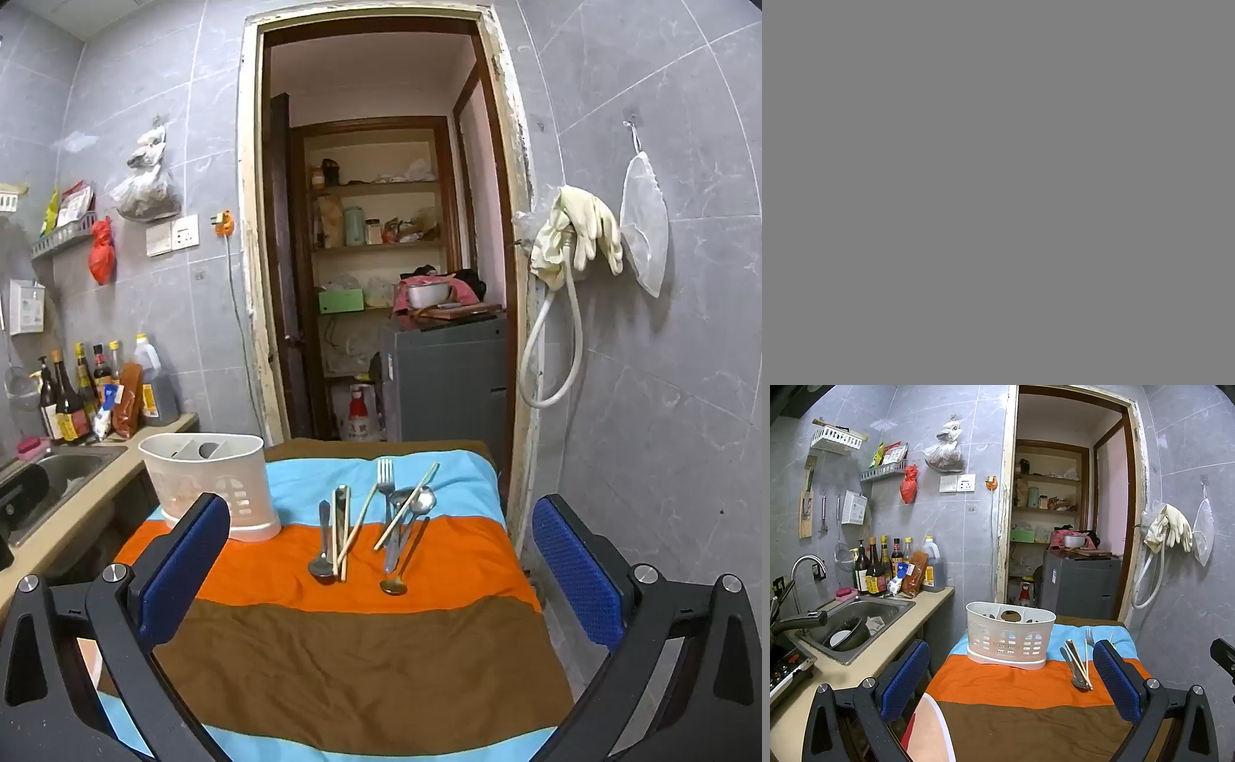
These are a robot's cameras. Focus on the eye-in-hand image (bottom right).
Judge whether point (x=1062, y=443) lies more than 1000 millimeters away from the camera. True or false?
True.

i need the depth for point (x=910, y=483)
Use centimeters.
75.8

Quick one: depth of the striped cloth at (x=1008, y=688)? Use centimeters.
33.1

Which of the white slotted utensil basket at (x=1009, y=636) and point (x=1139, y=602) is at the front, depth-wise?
white slotted utensil basket at (x=1009, y=636)

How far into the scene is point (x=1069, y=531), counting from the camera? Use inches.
73.0

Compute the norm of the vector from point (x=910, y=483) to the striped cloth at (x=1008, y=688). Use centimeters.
89.7

